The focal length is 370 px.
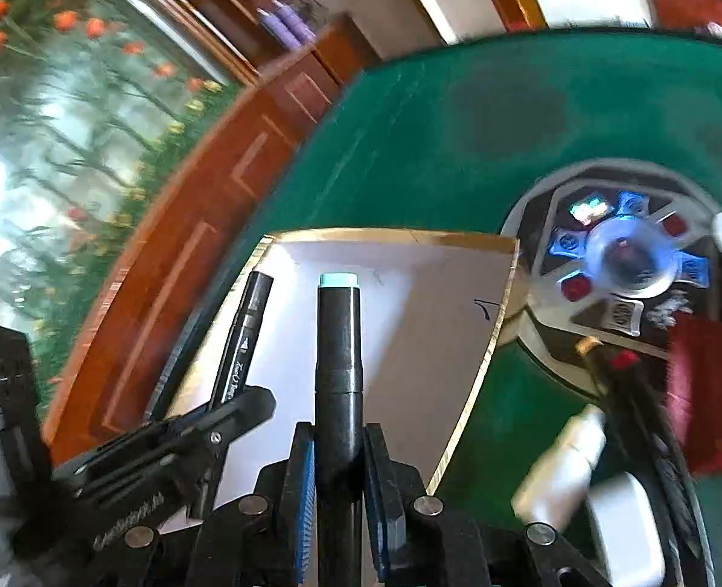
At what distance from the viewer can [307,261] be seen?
337 mm

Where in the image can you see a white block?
[628, 535]

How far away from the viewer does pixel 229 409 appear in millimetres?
160

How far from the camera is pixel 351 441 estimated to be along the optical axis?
10.4 centimetres

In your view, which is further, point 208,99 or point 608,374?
point 208,99

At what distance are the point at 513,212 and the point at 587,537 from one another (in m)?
0.215

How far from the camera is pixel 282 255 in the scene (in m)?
0.350

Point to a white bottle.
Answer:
(562, 470)

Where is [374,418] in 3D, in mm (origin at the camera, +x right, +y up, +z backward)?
(9, -76, -218)

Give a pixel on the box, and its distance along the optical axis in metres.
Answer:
[399,238], 0.253 metres

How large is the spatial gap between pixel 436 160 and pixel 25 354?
0.348 meters

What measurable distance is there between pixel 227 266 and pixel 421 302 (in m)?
0.267

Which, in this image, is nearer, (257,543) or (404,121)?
(257,543)

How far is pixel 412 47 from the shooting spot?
53.85 inches

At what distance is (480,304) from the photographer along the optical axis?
0.217 metres

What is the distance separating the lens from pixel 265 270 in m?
0.343

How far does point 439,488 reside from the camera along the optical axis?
17.6cm

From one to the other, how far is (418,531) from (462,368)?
145 mm

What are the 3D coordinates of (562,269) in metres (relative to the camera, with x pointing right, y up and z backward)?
(0.126, 0.018, -0.208)

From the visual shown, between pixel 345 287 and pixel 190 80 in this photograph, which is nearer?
pixel 345 287
